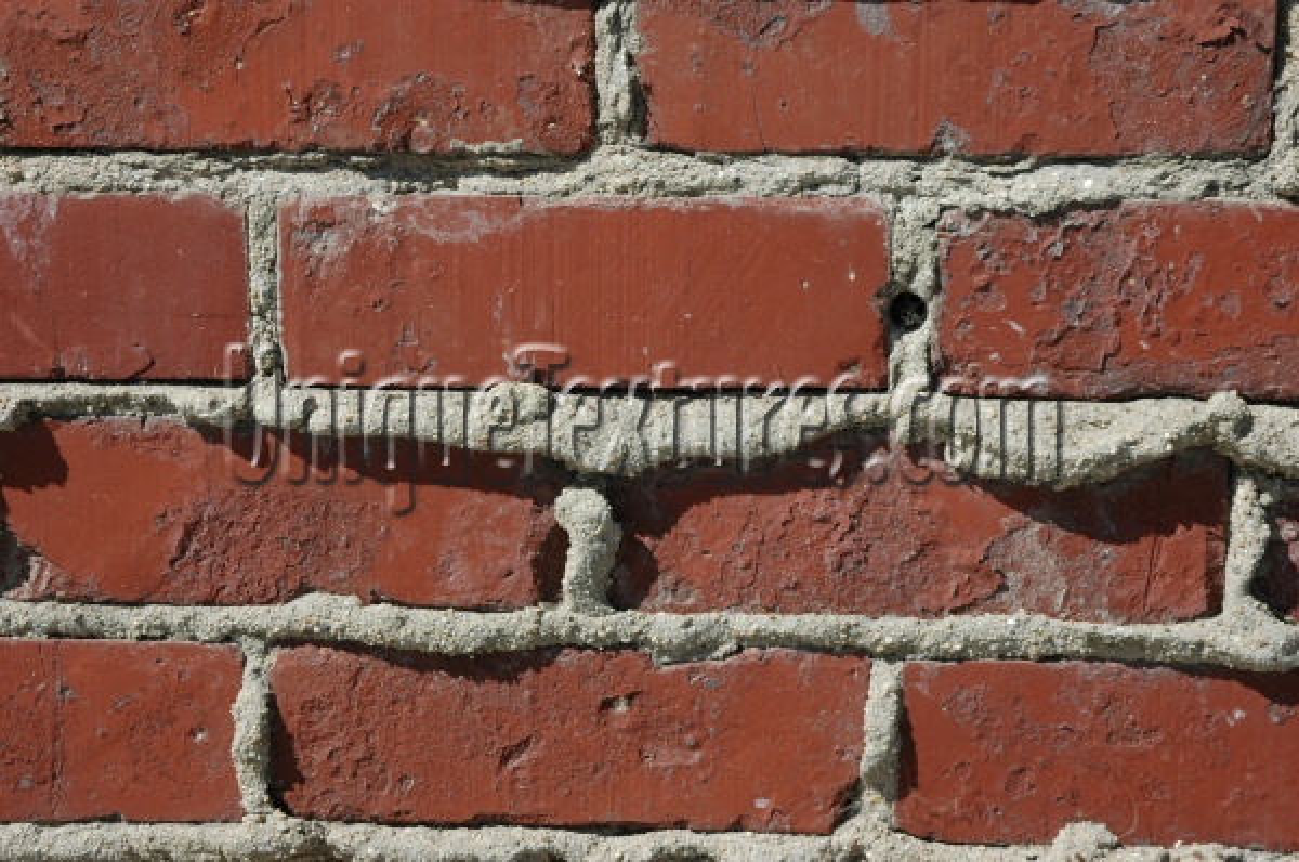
Checking: how far is the red brick seen at (923, 540) from my camera right now, in metres? Roughly is fine. Tell me briefly.
Roughly 0.64 metres from the viewpoint.
how about the orange-red brick seen at (570, 737), is it farther than 0.4 metres from the camera
Yep.
In this photo, does the spot at pixel (1098, 185) lie less than 0.45 metres from the point the shot was taken from?
Nope.
